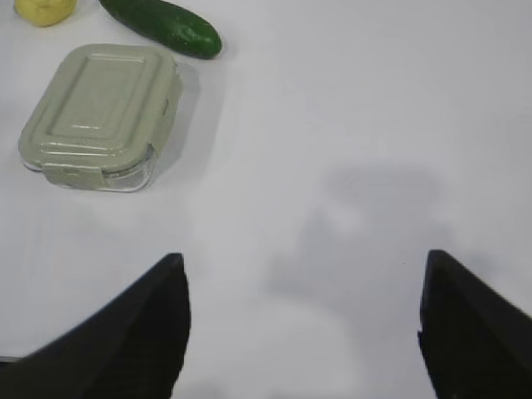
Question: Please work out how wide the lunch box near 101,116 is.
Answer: Approximately 11.1 cm

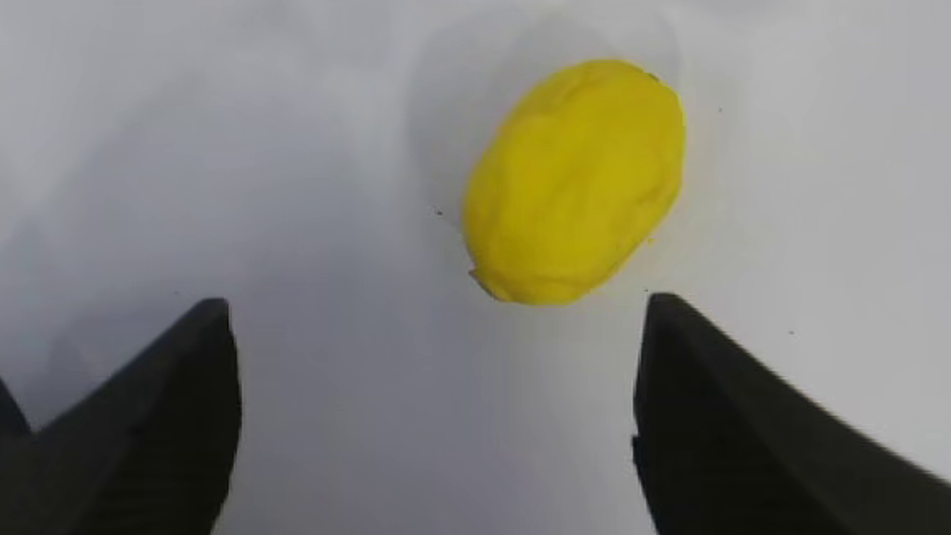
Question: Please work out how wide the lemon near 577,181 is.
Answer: Approximately 4.7 cm

